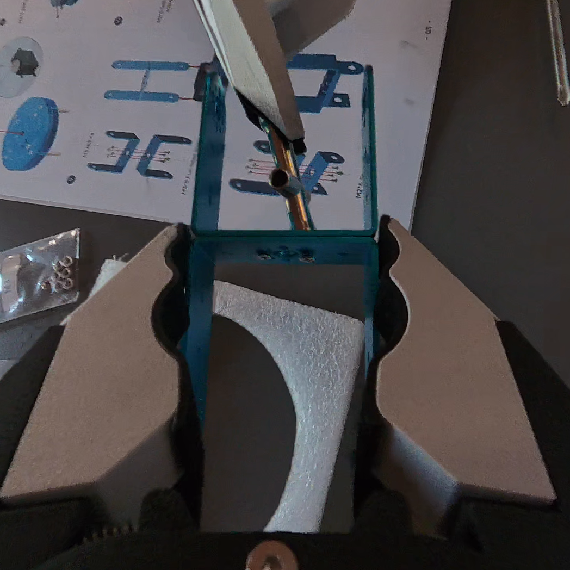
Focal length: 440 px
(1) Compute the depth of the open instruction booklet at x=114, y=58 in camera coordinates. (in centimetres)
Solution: 24.4 cm
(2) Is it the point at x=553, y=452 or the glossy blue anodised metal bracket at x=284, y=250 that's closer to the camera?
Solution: the point at x=553, y=452
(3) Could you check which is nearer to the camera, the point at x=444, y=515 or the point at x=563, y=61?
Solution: the point at x=444, y=515
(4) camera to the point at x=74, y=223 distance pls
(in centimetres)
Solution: 22.7 cm
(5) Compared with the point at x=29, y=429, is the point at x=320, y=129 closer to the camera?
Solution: no
